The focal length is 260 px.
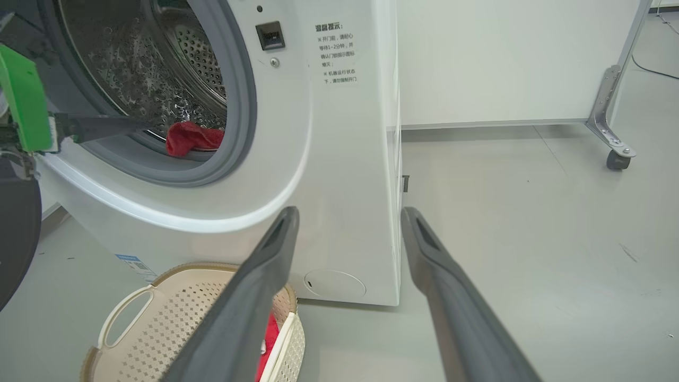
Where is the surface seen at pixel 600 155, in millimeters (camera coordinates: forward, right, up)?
(702, 739, 152)

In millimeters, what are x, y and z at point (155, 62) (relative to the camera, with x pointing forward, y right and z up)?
(567, -408, 327)

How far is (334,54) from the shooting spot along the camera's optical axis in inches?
8.43

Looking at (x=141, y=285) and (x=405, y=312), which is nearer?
(x=405, y=312)

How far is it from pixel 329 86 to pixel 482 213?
0.550 meters

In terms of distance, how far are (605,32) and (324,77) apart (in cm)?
81.6

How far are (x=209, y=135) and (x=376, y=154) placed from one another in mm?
301

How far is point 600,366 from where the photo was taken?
1.171 feet

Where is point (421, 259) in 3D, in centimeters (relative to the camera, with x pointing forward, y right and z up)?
(8.7, 2.8, -1.7)

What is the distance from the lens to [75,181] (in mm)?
391

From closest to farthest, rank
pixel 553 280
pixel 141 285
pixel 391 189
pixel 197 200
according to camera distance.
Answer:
1. pixel 391 189
2. pixel 197 200
3. pixel 553 280
4. pixel 141 285

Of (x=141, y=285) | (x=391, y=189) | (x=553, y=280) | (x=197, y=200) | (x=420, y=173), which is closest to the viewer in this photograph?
(x=391, y=189)

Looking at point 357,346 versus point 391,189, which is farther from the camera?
point 357,346

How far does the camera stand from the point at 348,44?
0.208m

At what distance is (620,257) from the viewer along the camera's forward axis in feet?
1.562

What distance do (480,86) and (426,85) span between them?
150mm

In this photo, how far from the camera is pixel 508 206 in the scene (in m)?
0.632

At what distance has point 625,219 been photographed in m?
0.533

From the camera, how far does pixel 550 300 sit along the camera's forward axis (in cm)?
44.6

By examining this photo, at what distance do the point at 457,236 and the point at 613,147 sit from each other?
503mm

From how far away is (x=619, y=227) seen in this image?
1.716ft

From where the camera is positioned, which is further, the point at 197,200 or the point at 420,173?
the point at 420,173

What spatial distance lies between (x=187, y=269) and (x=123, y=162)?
20.3 cm
